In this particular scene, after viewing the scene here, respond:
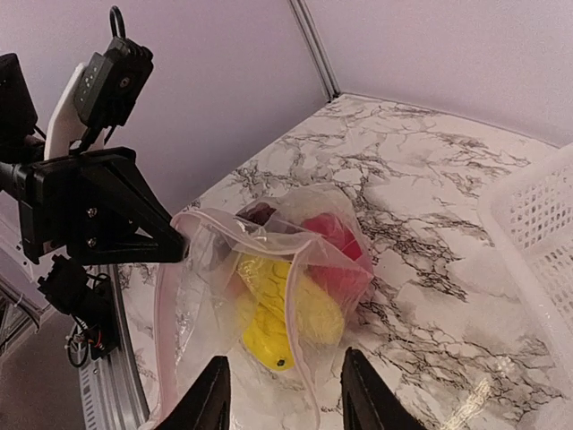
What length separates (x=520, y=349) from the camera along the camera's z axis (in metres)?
0.214

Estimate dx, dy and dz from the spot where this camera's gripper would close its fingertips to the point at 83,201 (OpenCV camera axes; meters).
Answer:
(-0.119, -0.059, 0.067)

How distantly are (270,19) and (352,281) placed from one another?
67.8cm

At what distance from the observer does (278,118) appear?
2.574ft

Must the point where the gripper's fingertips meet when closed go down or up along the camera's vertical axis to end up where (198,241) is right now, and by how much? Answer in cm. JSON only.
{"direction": "up", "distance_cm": 3.4}

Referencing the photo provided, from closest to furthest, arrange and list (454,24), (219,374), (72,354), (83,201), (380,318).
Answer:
(219,374), (83,201), (380,318), (454,24), (72,354)

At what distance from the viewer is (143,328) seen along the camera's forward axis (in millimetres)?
448

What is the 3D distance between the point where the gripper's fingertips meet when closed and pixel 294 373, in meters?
0.247

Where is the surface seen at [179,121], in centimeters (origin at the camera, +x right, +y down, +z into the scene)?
(-22.7, -20.8, 66.0)

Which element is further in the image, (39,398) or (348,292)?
(39,398)

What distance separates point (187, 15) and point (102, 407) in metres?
0.775

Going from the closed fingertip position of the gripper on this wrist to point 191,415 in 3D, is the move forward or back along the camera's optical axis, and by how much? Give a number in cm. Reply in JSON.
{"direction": "back", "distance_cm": 3.4}

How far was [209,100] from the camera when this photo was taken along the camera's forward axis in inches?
26.71

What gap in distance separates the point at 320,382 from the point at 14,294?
77.0 cm

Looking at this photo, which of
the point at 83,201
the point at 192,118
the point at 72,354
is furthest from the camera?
the point at 192,118

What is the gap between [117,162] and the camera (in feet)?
0.598

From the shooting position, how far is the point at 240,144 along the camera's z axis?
75.7 centimetres

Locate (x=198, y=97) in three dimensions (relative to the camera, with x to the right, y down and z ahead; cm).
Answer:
(-18.6, -26.6, 66.3)

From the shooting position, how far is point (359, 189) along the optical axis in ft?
1.569

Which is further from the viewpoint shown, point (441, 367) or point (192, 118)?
point (192, 118)

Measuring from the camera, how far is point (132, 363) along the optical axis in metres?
0.402

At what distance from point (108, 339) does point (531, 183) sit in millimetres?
630

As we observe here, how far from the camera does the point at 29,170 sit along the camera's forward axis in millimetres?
138

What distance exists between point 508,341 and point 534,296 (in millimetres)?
105

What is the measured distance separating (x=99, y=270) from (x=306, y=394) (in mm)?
572

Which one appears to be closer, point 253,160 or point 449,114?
point 449,114

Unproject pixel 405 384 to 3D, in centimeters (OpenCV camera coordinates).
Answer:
(12.2, 16.6, 25.0)
